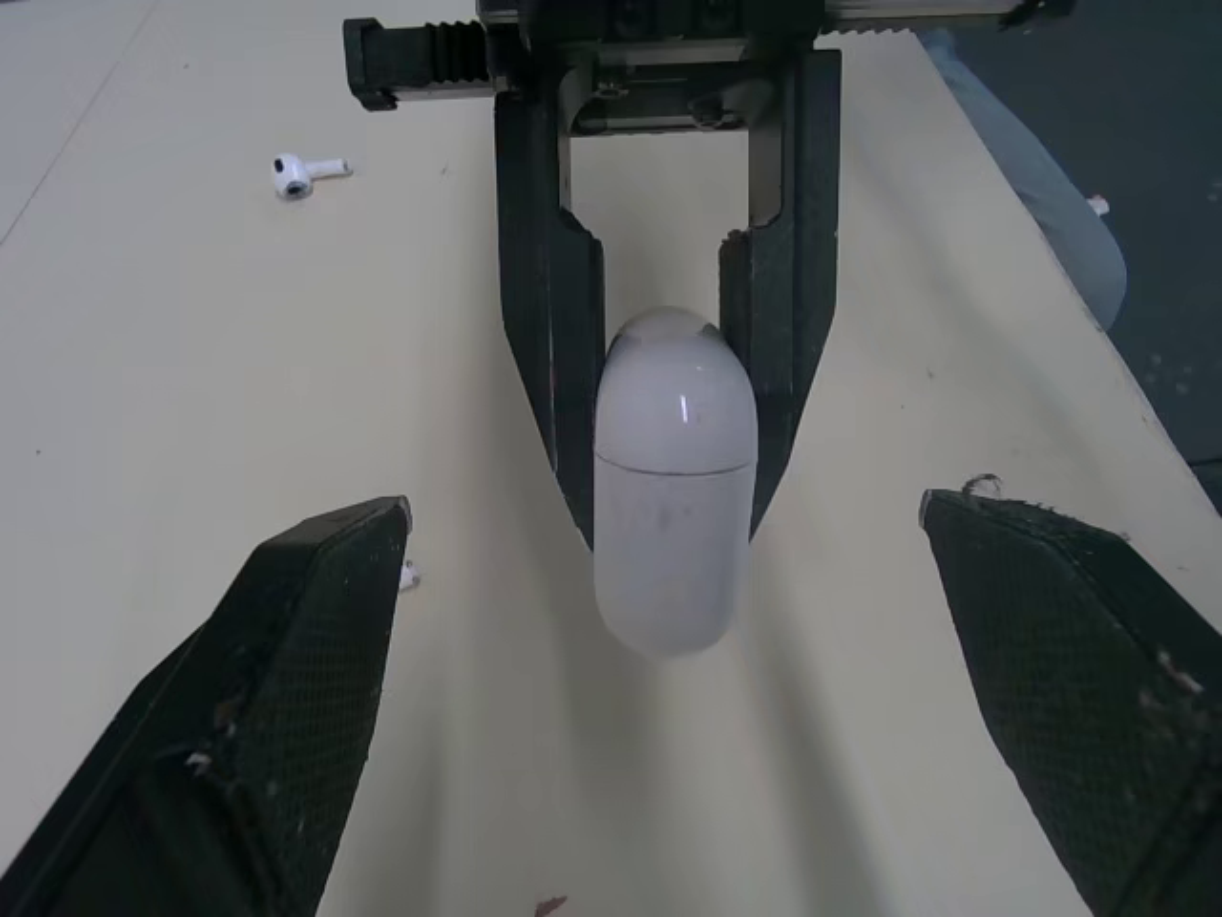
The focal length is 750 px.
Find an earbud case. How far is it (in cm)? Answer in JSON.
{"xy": [665, 480], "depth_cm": 9.2}
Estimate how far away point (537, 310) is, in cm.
11.3
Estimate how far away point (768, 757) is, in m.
0.157
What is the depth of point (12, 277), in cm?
29.0
